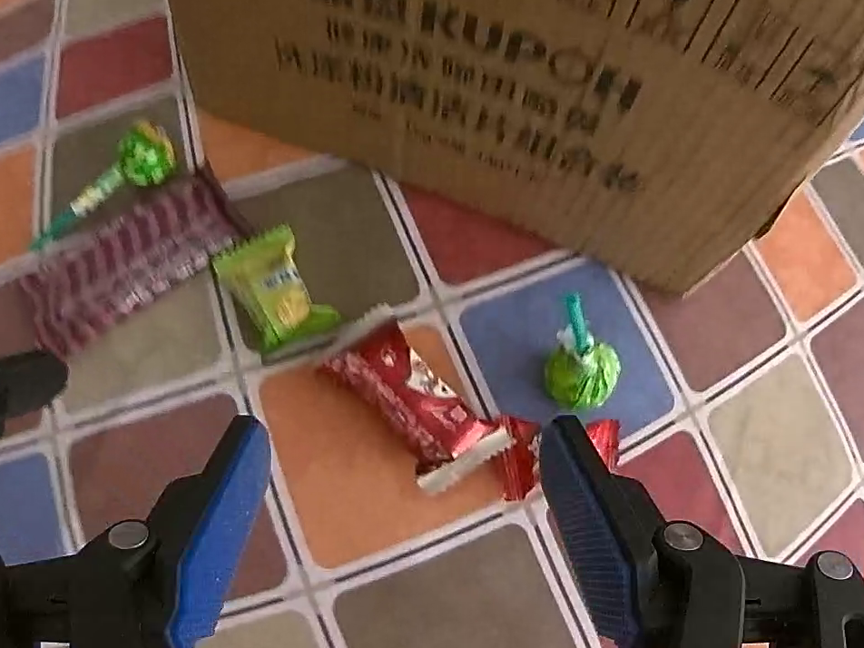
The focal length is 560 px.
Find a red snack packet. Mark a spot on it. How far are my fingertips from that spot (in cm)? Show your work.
Where the fingertips would meet: pixel (409, 429), depth: about 12.9 cm
Red snack packet: pixel (378, 364), depth: about 17.1 cm
Ahead = object depth - fingertip depth = 17.1 - 12.9 = 4.2 cm
Right of the fingertips: about -0.9 cm
Down from the fingertips: about -0.9 cm
Straight-line distance = sqrt(ahead^2 + right^2 + down^2) = sqrt(4.2^2 + (-0.9)^2 + (-0.9)^2) = 4.4 cm
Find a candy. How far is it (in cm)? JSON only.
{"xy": [167, 237], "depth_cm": 19.9}
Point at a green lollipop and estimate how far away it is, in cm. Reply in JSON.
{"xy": [580, 377], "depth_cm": 17.1}
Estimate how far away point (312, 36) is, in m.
0.171
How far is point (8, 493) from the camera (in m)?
0.154
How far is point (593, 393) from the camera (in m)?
0.173
